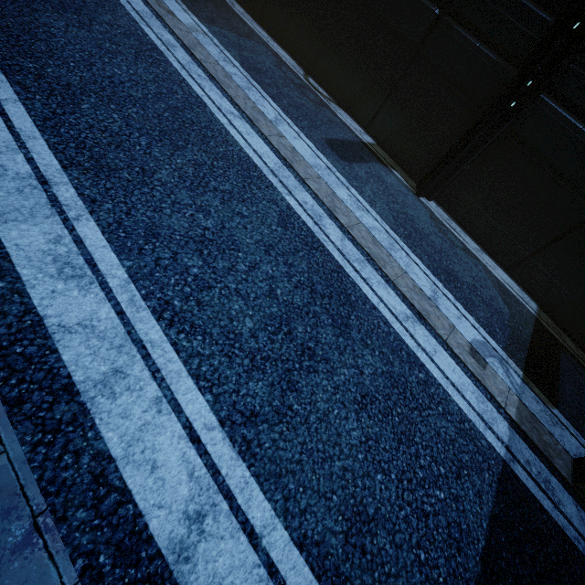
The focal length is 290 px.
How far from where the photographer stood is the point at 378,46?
8.45 meters

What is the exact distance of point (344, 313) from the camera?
3912 millimetres

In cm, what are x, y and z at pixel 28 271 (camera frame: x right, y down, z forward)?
(-214, -17, 237)

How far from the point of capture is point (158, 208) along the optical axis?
134 inches

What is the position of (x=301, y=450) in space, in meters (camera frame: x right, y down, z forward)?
(0.08, 1.40, 2.60)

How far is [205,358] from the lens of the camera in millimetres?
2652

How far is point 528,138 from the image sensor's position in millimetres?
6832

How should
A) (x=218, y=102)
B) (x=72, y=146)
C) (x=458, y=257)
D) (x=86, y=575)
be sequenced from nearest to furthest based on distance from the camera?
(x=86, y=575)
(x=72, y=146)
(x=218, y=102)
(x=458, y=257)

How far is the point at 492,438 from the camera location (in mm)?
3902

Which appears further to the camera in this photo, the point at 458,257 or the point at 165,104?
the point at 458,257

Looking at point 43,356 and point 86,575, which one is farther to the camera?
point 43,356

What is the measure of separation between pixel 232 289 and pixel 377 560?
2.74m

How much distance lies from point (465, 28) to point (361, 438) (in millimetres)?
9594

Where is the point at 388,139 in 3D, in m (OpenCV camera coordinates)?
(2.98, -4.73, 9.04)

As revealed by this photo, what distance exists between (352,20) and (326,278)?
9.18 metres

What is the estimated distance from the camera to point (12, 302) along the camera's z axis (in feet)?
7.20

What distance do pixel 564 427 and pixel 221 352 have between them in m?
5.94

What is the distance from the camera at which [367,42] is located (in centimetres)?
860

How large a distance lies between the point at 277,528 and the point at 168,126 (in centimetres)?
513

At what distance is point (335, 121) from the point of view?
848 centimetres

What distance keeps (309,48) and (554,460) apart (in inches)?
488

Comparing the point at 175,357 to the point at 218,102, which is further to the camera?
the point at 218,102

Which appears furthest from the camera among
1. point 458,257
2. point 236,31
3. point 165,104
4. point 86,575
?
point 236,31
